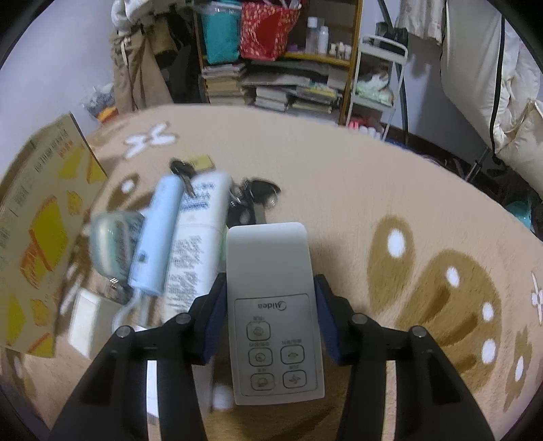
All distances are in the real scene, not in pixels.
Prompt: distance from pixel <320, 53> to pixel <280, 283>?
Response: ~38.3 inches

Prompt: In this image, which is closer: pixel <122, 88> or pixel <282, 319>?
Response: pixel <282, 319>

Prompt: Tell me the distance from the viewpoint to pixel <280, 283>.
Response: ~4.3 inches

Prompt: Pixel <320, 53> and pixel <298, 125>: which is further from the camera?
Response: pixel <320, 53>

